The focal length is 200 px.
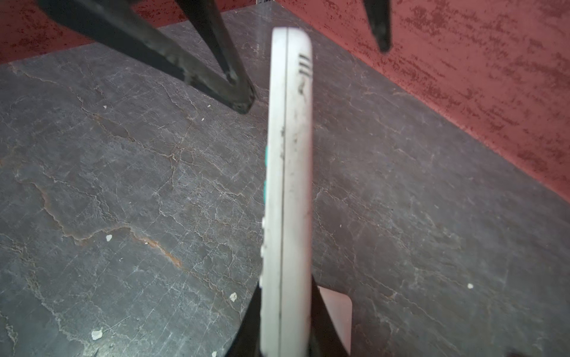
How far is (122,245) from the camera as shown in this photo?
21.1cm

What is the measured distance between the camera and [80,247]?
0.667ft

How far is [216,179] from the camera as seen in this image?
10.44 inches

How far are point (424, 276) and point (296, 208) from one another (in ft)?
0.893

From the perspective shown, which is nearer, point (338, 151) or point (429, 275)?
point (429, 275)

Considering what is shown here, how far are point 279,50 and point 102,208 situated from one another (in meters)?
0.264

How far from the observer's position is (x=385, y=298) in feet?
0.743

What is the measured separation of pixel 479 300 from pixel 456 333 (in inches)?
2.22

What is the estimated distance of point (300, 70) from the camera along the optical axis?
0.070 m

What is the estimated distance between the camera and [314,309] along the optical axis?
7.2 cm

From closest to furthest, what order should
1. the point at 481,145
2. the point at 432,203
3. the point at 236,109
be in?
the point at 236,109 < the point at 432,203 < the point at 481,145

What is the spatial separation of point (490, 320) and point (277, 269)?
0.326 m

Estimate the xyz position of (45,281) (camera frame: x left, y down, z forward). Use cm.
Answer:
(22.0, 9.4, 18.6)

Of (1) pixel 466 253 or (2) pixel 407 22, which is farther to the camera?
(2) pixel 407 22

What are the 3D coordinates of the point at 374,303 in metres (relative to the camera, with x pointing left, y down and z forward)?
(-0.103, 0.135, 0.222)

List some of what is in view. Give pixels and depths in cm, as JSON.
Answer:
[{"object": "remote control", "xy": [289, 155], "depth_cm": 6.5}]

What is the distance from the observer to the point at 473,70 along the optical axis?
373 millimetres

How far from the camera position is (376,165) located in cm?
32.3
